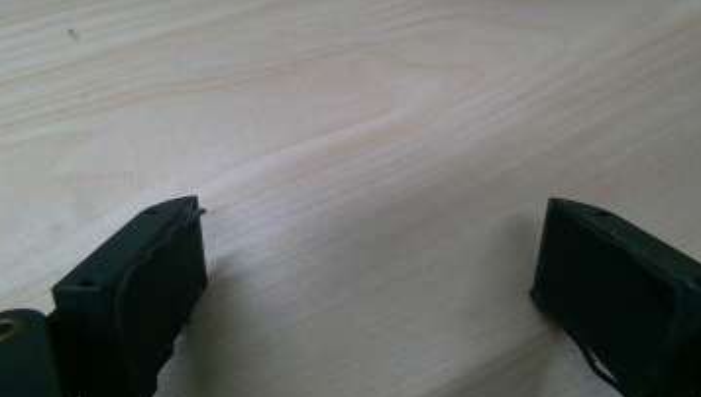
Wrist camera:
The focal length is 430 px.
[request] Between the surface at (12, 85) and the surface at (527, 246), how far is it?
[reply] approximately 0.159 meters
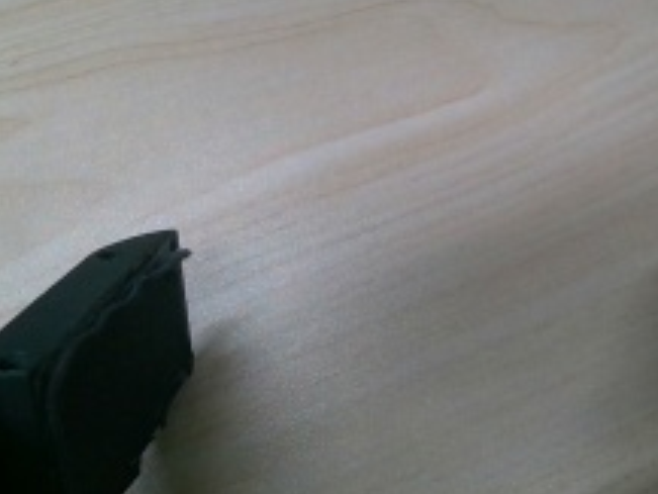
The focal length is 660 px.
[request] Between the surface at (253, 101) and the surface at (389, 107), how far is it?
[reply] approximately 0.026 meters
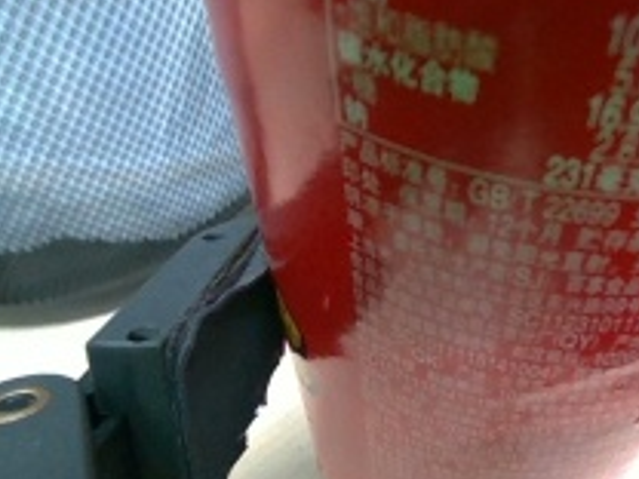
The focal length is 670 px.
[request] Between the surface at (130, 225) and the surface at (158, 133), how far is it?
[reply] approximately 0.038 meters
